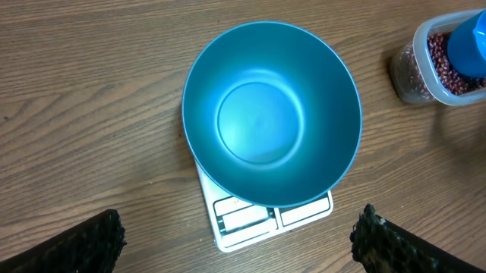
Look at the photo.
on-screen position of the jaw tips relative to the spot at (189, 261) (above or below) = above
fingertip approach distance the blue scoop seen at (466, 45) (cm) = 26.0
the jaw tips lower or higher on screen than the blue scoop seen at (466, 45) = lower
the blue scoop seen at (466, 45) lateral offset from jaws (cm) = right: 28.3
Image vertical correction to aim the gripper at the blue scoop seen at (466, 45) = up
